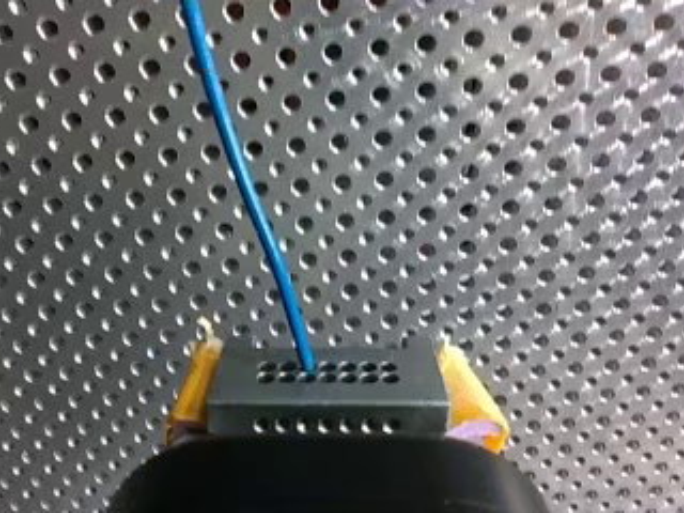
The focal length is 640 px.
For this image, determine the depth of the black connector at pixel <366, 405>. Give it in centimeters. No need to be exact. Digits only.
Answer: 10
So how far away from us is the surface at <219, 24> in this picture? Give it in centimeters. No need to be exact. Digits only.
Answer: 28
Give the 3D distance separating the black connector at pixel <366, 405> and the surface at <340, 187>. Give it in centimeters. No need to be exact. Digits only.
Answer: 22
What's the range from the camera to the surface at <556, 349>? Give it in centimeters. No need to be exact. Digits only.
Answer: 36
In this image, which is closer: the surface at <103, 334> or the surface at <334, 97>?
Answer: surface at <334, 97>
